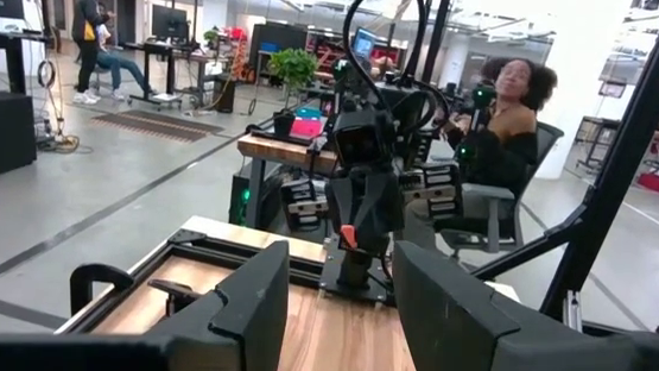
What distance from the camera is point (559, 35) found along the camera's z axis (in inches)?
181.17

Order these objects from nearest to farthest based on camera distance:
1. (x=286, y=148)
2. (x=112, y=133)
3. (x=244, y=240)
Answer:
(x=244, y=240) → (x=286, y=148) → (x=112, y=133)

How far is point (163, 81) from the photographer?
17.903 ft

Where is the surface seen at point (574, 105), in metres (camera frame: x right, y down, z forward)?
(2.933, -0.962, 4.737)

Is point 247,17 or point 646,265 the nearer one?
point 646,265

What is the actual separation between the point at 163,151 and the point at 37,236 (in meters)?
1.955

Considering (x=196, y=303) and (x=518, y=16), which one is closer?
(x=196, y=303)

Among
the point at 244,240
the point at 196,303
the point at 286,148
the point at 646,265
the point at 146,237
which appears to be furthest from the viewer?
the point at 646,265

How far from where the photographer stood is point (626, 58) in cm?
497.0

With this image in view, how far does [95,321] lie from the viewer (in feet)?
1.759

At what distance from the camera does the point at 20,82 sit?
3426mm

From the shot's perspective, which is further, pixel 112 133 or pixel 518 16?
pixel 518 16

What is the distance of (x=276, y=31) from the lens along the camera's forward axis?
493.0 cm

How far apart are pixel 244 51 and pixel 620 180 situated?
5083 millimetres

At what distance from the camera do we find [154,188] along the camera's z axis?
3110 millimetres

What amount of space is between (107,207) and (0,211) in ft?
2.038

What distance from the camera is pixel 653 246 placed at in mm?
3720

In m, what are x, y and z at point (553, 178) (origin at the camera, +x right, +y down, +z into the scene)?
(2.969, -0.085, 5.205)

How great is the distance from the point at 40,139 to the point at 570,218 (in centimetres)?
421.2

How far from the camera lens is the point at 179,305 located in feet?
1.871

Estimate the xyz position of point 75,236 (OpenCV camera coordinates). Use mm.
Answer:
(-1553, 308, 2257)

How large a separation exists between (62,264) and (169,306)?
1.886 meters

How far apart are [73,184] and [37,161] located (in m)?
0.638
